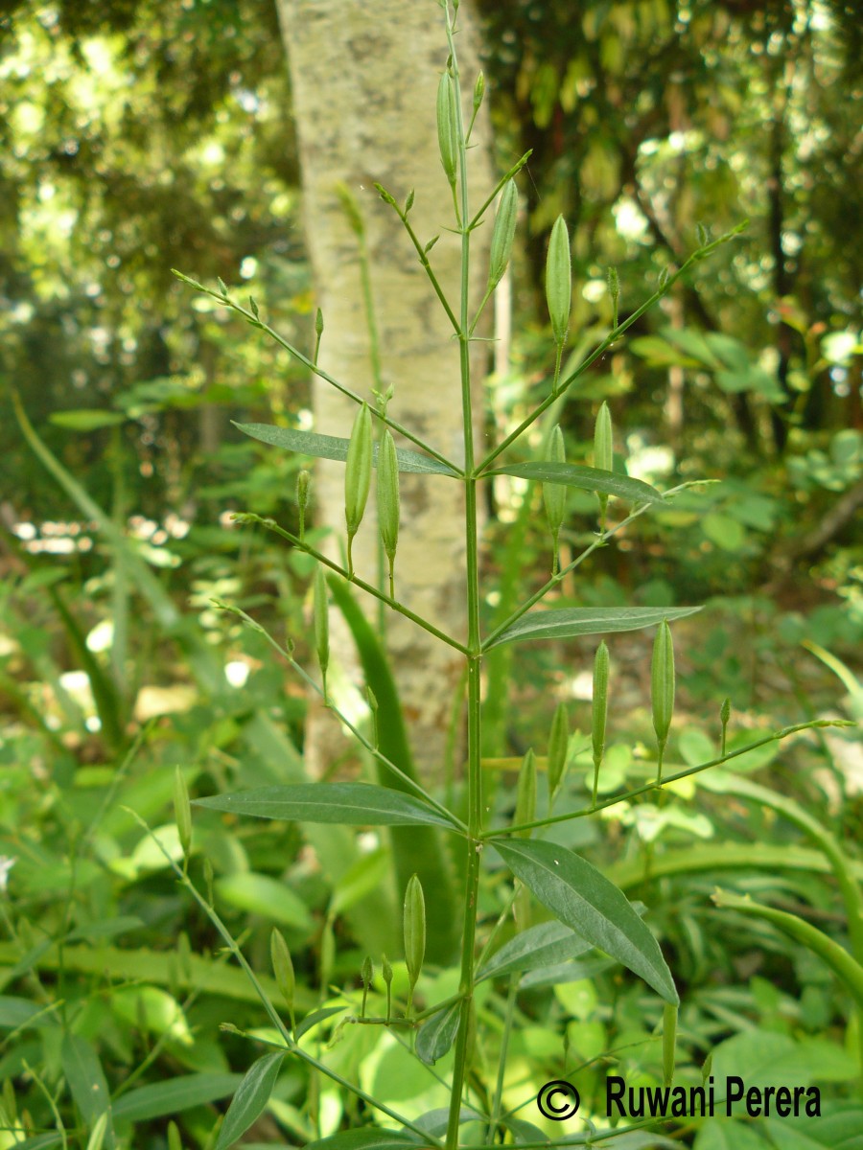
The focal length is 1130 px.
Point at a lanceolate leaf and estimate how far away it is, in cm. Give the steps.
Pixel: (330, 804)
Opposite edges: (197, 799), (450, 822)
Size in the image = √((450 − 197)² + (822 − 799)²) = 254 px
Physical size ≈ 3.6 cm
Distance = focal length × physical size ÷ size in the image = 1130 × 3.6 ÷ 254 = 16.0 cm
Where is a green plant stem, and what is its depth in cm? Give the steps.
Pixel: (316, 369)
Opposite edges: (172, 268), (461, 472)
Size in the image = √((461 − 172)² + (472 − 268)²) = 354 px
Physical size ≈ 4.9 cm
Distance = focal length × physical size ÷ size in the image = 1130 × 4.9 ÷ 354 = 15.6 cm
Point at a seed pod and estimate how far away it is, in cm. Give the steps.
Pixel: (358, 475)
Opposite edges: (349, 574), (364, 403)
Size in the image = √((364 − 349)² + (574 − 403)²) = 172 px
Physical size ≈ 2.3 cm
Distance = focal length × physical size ÷ size in the image = 1130 × 2.3 ÷ 172 = 15.1 cm
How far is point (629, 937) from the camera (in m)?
0.14
